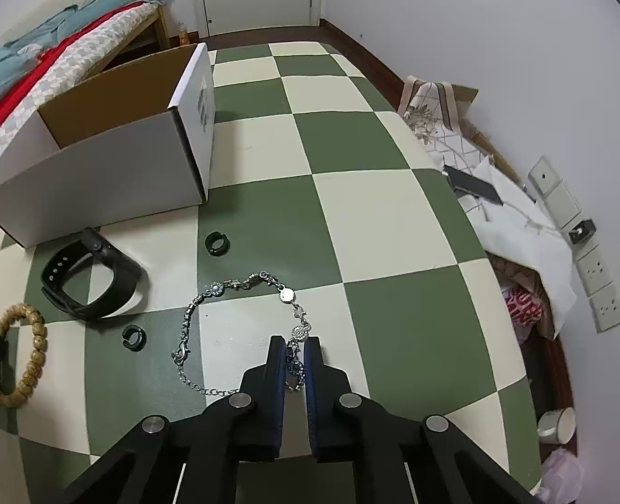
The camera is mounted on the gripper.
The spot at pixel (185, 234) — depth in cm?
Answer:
15.3
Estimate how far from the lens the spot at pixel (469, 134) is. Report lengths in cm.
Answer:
67.0
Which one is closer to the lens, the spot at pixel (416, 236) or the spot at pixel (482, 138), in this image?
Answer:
spot at pixel (416, 236)
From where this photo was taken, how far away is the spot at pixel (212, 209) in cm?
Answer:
16.3
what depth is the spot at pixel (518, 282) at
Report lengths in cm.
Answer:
42.6
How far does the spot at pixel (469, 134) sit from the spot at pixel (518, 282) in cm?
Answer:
46.7
